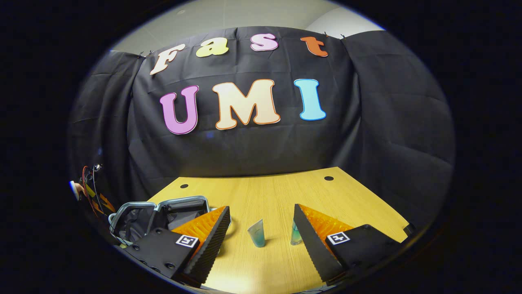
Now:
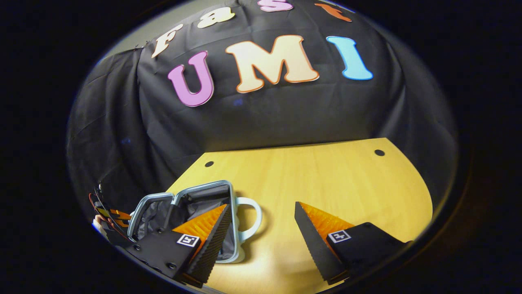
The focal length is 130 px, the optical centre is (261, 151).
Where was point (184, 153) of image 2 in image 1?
[160, 174]
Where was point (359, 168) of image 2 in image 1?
[310, 190]
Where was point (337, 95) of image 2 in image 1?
[294, 134]
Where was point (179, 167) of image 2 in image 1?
[154, 187]
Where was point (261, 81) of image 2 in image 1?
[235, 121]
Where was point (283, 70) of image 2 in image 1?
[253, 113]
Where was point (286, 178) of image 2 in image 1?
[249, 199]
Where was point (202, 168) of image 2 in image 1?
[178, 188]
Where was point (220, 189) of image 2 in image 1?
[196, 202]
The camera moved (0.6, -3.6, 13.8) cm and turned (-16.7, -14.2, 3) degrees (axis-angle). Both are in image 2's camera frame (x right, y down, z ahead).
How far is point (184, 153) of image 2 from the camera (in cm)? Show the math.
Match in image 1: (160, 174)
Lens distortion: too large to triangulate
Depth by eye ≈ 78.4 cm
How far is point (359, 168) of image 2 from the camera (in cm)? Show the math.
Match in image 1: (310, 190)
Lens distortion: too large to triangulate
Depth by eye ≈ 39.7 cm
